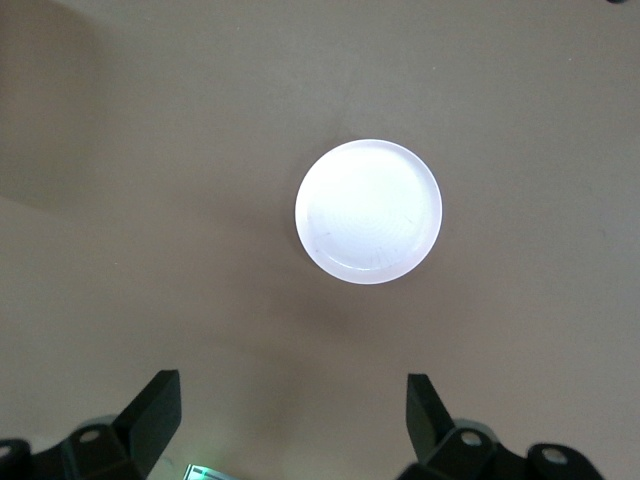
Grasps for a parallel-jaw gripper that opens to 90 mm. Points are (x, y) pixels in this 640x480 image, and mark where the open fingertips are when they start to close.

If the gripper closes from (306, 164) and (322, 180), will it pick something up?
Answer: Yes

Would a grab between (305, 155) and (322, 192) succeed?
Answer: No

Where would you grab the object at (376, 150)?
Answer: [[363, 128], [368, 167]]

